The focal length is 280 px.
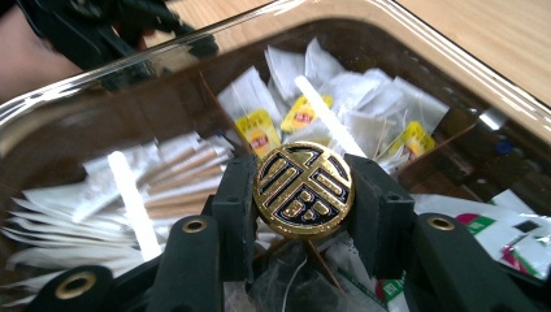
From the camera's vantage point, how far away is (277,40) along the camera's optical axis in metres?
0.20

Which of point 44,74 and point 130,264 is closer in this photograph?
point 130,264

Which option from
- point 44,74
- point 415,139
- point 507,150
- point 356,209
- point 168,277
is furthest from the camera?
point 44,74

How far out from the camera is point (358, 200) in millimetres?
86

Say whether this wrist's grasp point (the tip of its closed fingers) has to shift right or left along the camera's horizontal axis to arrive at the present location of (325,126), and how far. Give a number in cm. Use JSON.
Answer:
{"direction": "right", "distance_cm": 2.0}

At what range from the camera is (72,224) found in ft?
0.46

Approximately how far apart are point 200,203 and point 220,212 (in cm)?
8.0

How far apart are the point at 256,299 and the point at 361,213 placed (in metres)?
0.06

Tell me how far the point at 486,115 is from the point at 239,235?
16.0cm

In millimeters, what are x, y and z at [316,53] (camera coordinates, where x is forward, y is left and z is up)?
(212, -31, 77)

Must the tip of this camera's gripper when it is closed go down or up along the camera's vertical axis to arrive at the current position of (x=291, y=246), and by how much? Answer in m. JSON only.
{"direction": "down", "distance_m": 0.035}

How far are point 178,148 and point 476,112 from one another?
18.0cm

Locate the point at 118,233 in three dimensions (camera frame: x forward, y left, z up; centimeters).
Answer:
(13.5, 7.5, -3.7)

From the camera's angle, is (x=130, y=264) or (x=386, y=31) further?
(x=386, y=31)

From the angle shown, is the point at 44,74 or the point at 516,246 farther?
the point at 44,74

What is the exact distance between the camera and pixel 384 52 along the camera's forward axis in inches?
7.87

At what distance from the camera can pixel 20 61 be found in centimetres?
20.5

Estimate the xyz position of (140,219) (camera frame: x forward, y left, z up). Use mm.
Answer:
(140, 66, -31)

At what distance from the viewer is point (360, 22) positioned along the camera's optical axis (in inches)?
8.08

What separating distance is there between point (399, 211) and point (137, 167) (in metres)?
0.14

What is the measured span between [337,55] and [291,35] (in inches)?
1.63

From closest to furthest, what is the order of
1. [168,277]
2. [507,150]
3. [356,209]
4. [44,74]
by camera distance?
[168,277], [356,209], [507,150], [44,74]

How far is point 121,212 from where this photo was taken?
0.15 meters

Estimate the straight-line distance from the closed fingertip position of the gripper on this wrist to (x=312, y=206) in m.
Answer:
0.03

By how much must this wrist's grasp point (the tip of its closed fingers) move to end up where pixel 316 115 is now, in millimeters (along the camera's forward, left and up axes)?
(59, -16, 31)

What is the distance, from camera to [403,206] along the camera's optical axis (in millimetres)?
71

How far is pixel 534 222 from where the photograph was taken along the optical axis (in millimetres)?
138
